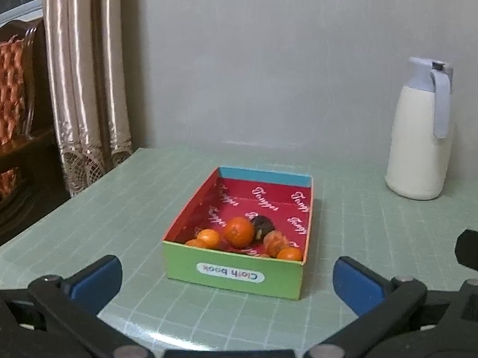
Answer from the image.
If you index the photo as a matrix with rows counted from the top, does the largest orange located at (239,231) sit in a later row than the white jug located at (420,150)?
yes
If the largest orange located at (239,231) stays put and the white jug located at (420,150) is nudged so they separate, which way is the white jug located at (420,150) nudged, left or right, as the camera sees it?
right
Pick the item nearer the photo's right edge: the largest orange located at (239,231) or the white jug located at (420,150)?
the white jug
